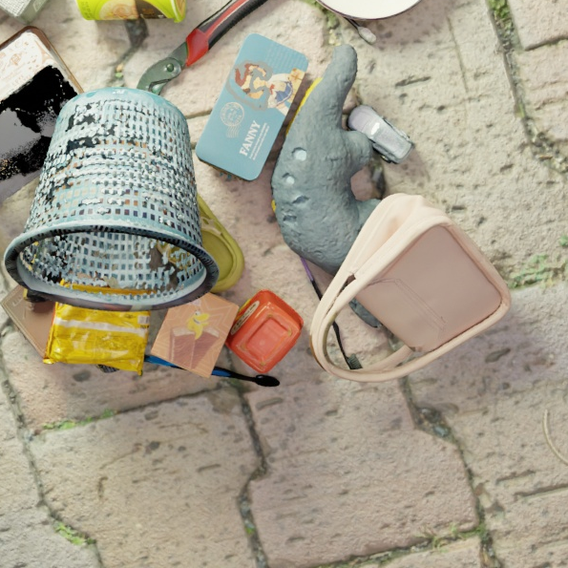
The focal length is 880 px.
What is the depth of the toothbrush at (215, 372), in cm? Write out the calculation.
Opposite edges: (143, 360), (279, 383)
Real size parallel to the image plane ≈ 17.7 cm
Apparent size = √((279 − 143)² + (383 − 360)²) = 138 px
Depth = focal length × real size ÷ apparent size = 880 × 17.7 ÷ 138 = 112.9 cm
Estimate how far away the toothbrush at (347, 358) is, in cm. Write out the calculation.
Opposite edges: (299, 257), (358, 369)
Real size parallel to the image plane ≈ 16.0 cm
Apparent size = √((358 − 299)² + (369 − 257)²) = 127 px
Depth = focal length × real size ÷ apparent size = 880 × 16.0 ÷ 127 = 110.9 cm
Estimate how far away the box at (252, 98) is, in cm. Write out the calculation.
Opposite edges: (281, 44), (223, 170)
Real size parallel to the image plane ≈ 17.0 cm
Apparent size = √((281 − 223)² + (170 − 44)²) = 139 px
Depth = focal length × real size ÷ apparent size = 880 × 17.0 ÷ 139 = 107.6 cm
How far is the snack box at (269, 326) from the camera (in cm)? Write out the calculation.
Opposite edges: (286, 303), (240, 359)
Real size parallel to the image plane ≈ 9.1 cm
Apparent size = √((286 − 240)² + (359 − 303)²) = 72 px
Depth = focal length × real size ÷ apparent size = 880 × 9.1 ÷ 72 = 111.2 cm
